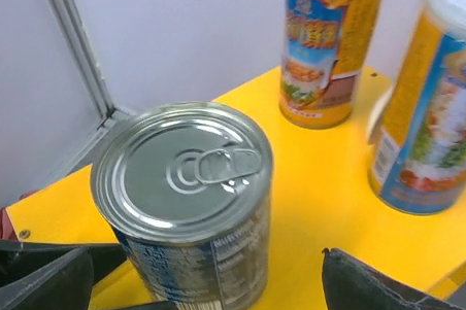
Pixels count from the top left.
Operator: The wide can near (181,178), left of the hand or right of it?
Robot: Left.
Operator: Along the gripper's pointing direction, would the wide can near (181,178) lie beyond a 0.03 metres advance?
Robot: Yes.
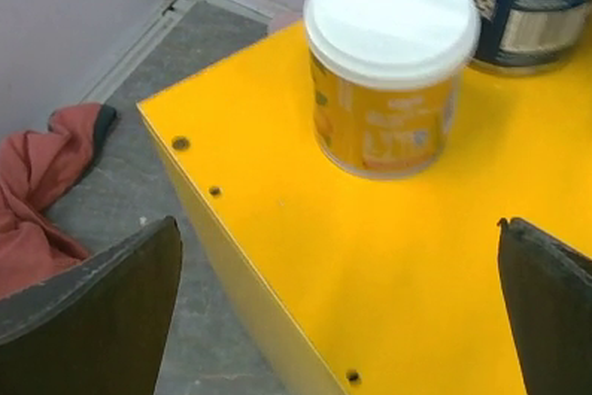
Operator: The short yellow-labelled can near (392,24), left of the hand or right of it?
Robot: Right.
Operator: Along the gripper's pointing direction, would the short yellow-labelled can near (392,24) lie beyond a 0.046 metres advance?
Robot: Yes.
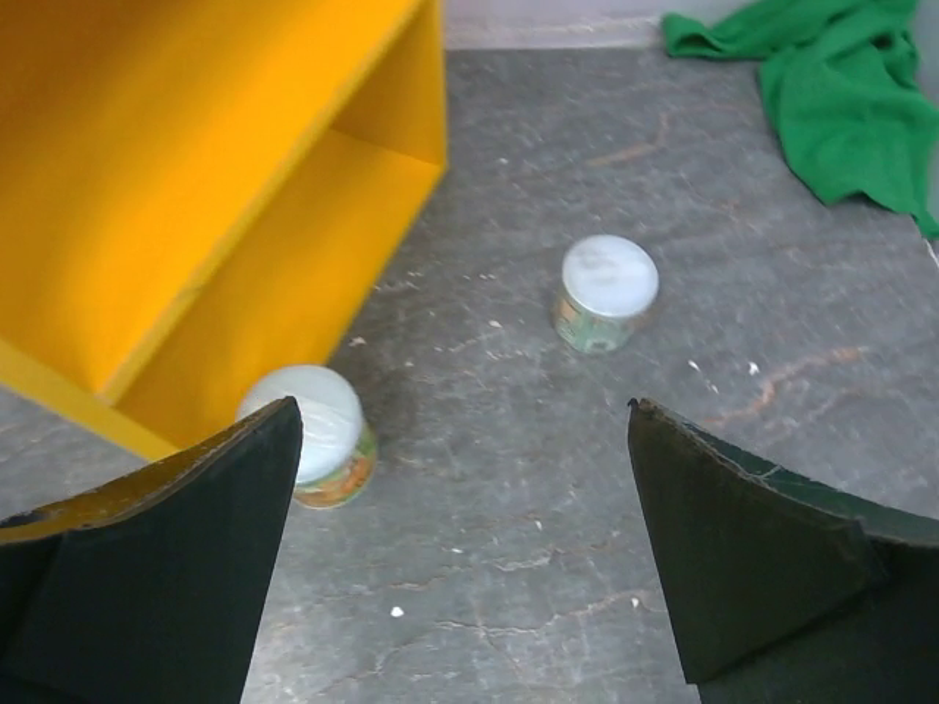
Operator: The white-lidded can near (608,294), left of the hand or right of it?
Robot: Right.
Operator: Along the gripper's pointing direction, would the white-lidded can near (608,294) lie beyond a 0.5 metres advance?
Robot: No.
